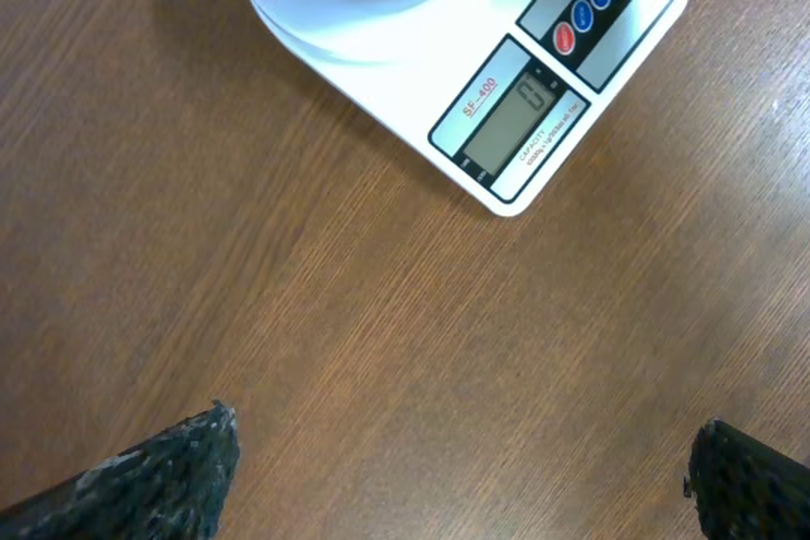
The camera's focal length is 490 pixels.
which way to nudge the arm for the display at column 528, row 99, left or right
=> right
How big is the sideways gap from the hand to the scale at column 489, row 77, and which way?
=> 0.9 cm right
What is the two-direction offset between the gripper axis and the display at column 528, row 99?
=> 2.9 cm right; 4.1 cm up
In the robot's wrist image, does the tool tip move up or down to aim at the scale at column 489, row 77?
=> up
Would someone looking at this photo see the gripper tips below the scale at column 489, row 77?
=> yes
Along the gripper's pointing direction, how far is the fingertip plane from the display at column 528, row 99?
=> ~19.0 cm
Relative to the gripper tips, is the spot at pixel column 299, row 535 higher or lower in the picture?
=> lower
